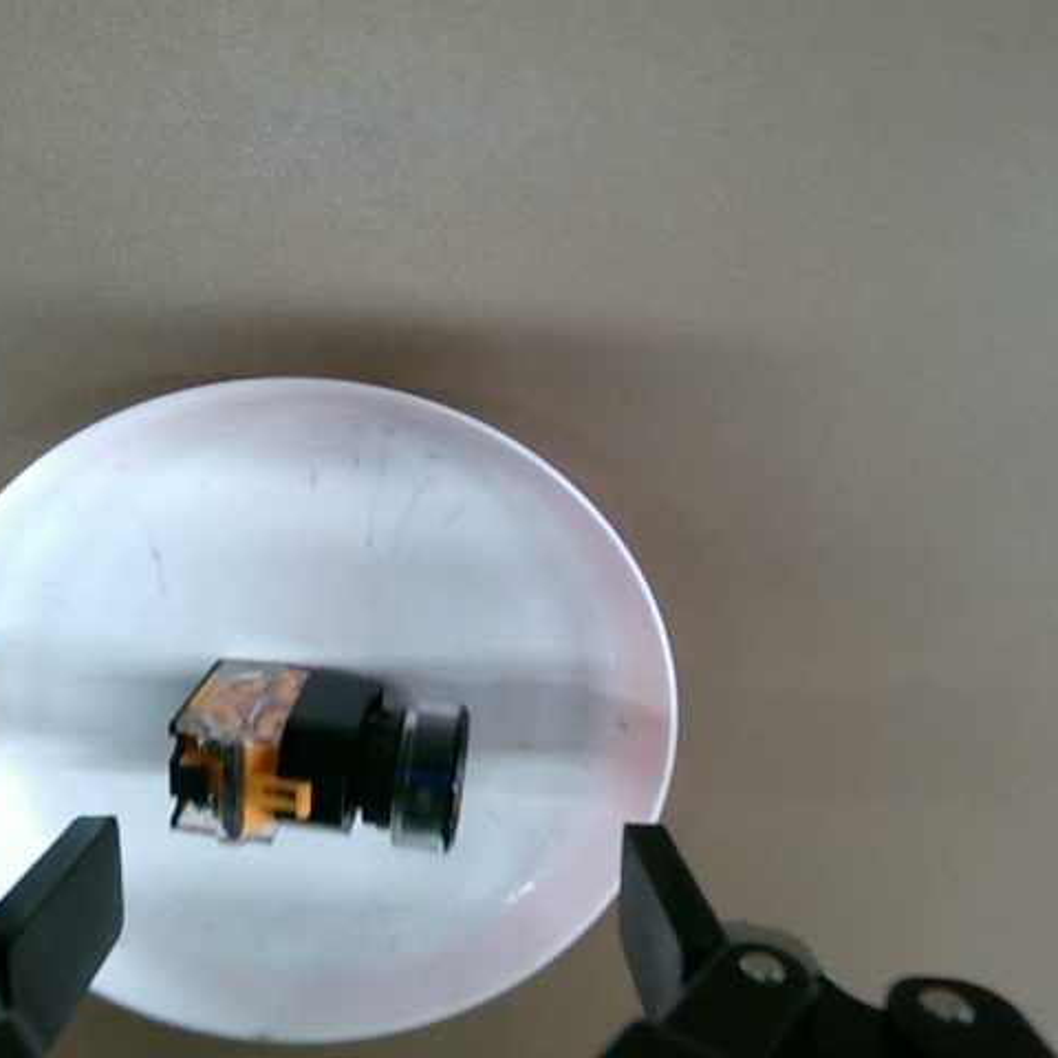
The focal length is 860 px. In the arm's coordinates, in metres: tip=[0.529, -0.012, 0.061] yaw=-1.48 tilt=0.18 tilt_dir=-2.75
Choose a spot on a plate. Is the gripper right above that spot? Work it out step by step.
Plate: at (353, 527)
Going straight down, the gripper lands at: (378, 757)
Offset right in the image ≈ -0.004 m
Offset up in the image ≈ 0.045 m
Image right, in the arm's axes = (cos(yaw), sin(yaw)) = (cos(-1.48), sin(-1.48)) = (0.091, -0.996)
Image up, in the arm's axes = (-sin(yaw), cos(yaw)) = (0.996, 0.091)
Move = offset right × image right + offset up × image up = -0.004 × (0.091, -0.996) + 0.045 × (0.996, 0.091) = (0.044, 0.008) m
Goal = tip + move = (0.529, -0.012) + (0.044, 0.008) = (0.573, -0.004) m
Length of the move = √(0.044² + 0.008²) = 0.045 m
Lined up (within 0.02 m)? 0.045 ≥ 0.02, so no
